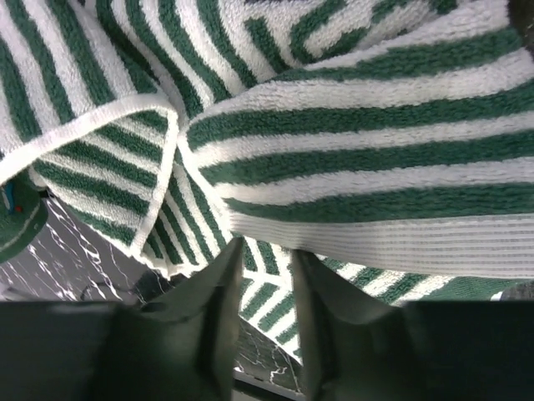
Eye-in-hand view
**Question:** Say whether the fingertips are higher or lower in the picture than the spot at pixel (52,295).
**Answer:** Higher.

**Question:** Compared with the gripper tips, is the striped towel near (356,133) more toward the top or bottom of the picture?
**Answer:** Top.

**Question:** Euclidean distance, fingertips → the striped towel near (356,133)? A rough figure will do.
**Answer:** 7 centimetres.

